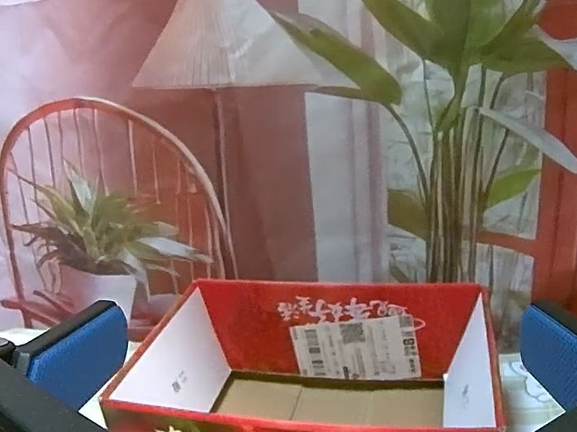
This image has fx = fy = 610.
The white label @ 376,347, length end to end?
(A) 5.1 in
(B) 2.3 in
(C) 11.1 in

A

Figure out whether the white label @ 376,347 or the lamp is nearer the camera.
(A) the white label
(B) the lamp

A

